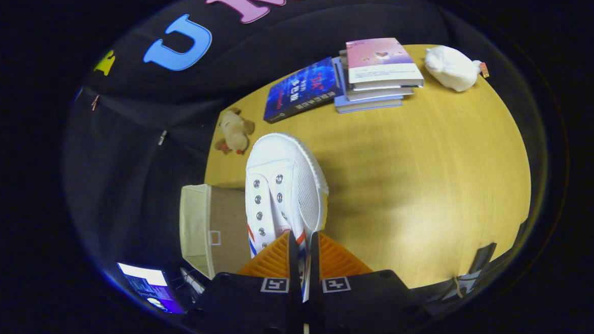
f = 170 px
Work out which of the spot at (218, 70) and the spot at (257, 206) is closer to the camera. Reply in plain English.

The spot at (257, 206), I think.

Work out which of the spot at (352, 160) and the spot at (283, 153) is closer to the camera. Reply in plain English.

The spot at (283, 153), I think.

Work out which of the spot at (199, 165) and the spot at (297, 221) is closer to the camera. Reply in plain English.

The spot at (297, 221), I think.

